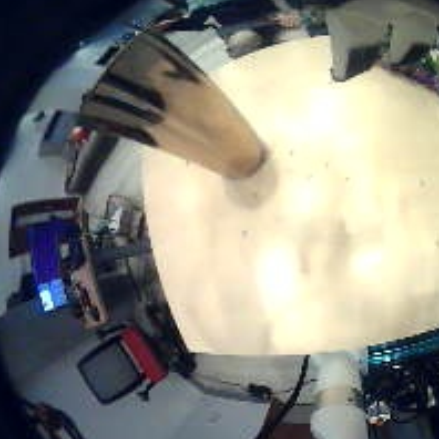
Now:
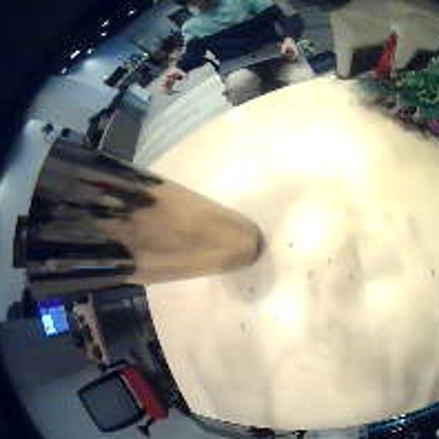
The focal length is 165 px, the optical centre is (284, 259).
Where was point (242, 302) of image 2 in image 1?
[245, 209]
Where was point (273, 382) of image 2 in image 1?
[273, 295]
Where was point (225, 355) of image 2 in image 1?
[225, 271]
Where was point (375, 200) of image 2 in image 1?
[366, 121]
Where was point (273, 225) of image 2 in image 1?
[275, 138]
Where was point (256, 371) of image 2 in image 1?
[256, 284]
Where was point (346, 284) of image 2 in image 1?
[343, 187]
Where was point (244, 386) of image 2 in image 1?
[244, 305]
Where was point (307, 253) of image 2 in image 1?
[306, 160]
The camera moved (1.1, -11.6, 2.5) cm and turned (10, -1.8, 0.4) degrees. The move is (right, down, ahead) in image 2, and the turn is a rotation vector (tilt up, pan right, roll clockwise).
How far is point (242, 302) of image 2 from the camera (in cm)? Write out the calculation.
Match in image 1: (245, 209)
Lens distortion: small
Corrected for the turn = (245, 209) rotated by (-10, 1.8, -0.4) degrees = (252, 240)
Disparity in y = 240 - 302 = -62 px
Pixels from centre = 240 - 259 = -19 px
Depth = (focal length * move down - pixels from centre * move ahead) / disparity = (165 * (-11.6) - (-19) * 2.5) / (-62) = (-1914 - (-47.5)) / (-62) = -1866.5 / (-62) = 30.1 cm
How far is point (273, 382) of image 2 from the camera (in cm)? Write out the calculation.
Match in image 1: (273, 295)
Lens distortion: too large to triangulate
Depth ≈ 27.8 cm
